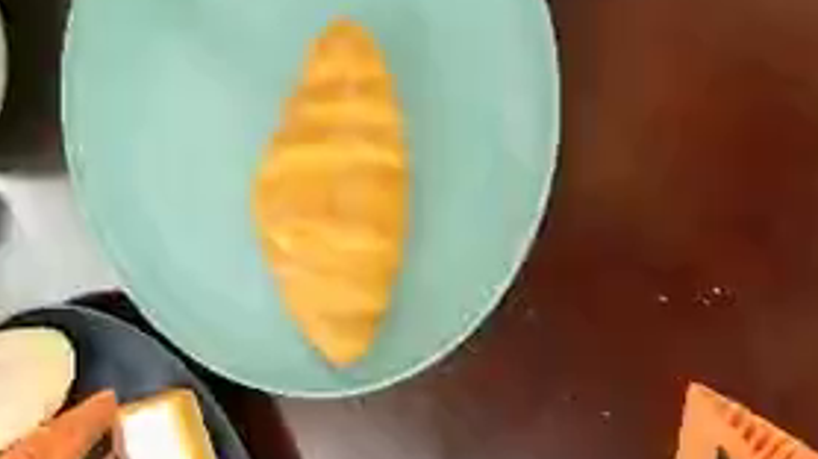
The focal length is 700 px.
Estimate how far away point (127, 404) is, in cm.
38.7
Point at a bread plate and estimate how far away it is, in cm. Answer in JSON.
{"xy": [127, 363], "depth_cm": 38.6}
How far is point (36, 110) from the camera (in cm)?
39.1
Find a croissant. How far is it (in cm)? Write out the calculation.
Position in the image: (331, 178)
Opposite edges: (320, 350), (341, 21)
Apparent span = sqrt((341 - 320)^2 + (350 - 21)^2) = 330 px
Physical span: about 13.5 cm
Distance = focal length * physical span / apparent span = 700 * 13.5 / 330 = 28.6 cm
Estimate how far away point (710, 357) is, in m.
0.267
